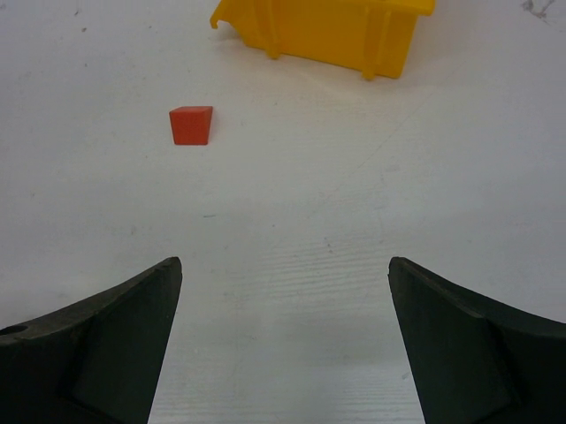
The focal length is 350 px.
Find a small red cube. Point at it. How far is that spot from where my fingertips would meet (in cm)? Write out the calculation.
Where the fingertips would meet: pixel (286, 259), depth: about 14.9 cm
Small red cube: pixel (192, 124), depth: about 28.9 cm
Forward = object depth - fingertip depth = 28.9 - 14.9 = 14.0 cm
Right of the fingertips: about -8.0 cm
Down from the fingertips: about -9.6 cm
Total distance = sqrt(forward^2 + right^2 + down^2) = sqrt(14.0^2 + (-8.0)^2 + (-9.6)^2) = 18.8 cm
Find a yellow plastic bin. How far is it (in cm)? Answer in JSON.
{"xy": [327, 26], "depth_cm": 27.2}
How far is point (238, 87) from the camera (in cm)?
31.0
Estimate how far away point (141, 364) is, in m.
0.108
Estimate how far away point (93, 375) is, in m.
0.082
